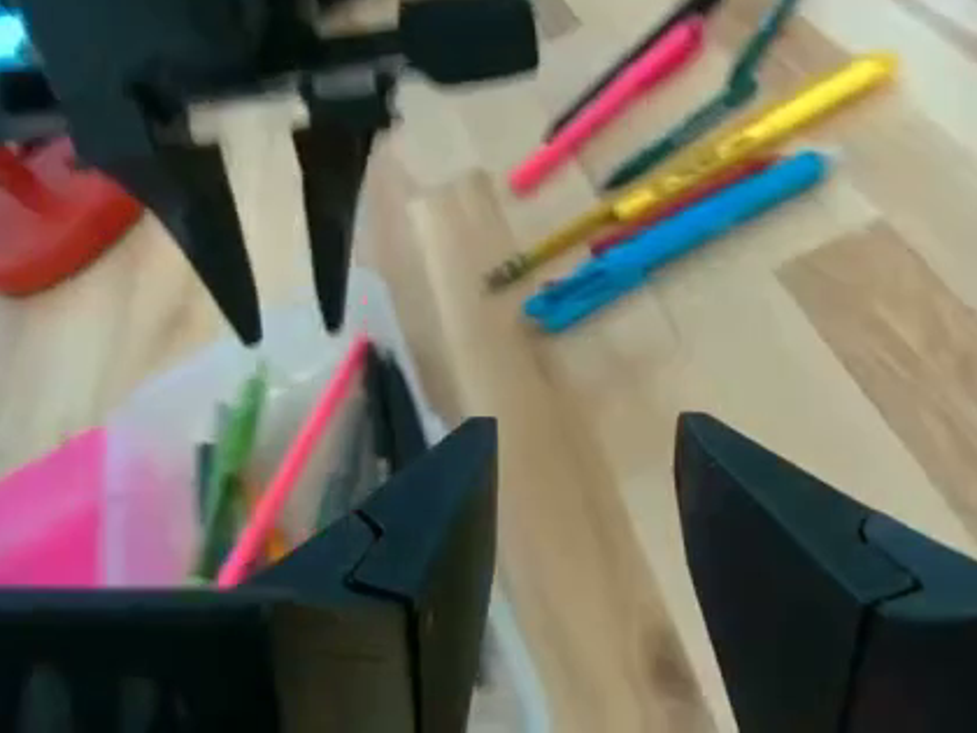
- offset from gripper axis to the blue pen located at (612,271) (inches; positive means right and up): +1.0, -1.2
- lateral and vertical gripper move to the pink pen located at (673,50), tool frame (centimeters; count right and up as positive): +6.6, +5.5
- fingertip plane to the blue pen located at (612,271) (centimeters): 19.9
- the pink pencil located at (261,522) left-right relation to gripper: left
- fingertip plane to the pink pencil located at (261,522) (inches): 5.5
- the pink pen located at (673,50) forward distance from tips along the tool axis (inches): 12.2
